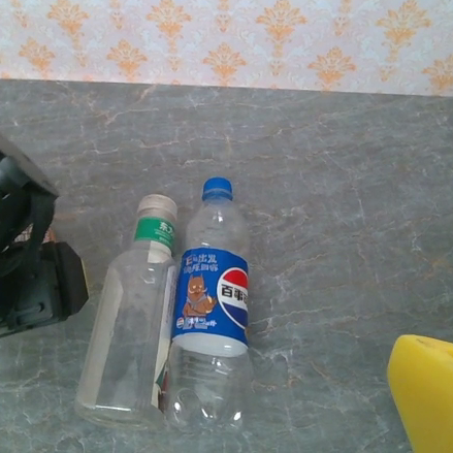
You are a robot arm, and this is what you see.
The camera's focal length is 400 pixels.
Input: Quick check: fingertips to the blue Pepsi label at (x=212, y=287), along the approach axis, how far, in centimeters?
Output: 19.9 cm
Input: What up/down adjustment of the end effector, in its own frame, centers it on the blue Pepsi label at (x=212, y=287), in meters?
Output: 0.135 m down
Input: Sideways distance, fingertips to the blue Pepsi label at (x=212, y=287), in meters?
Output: 0.019 m to the right
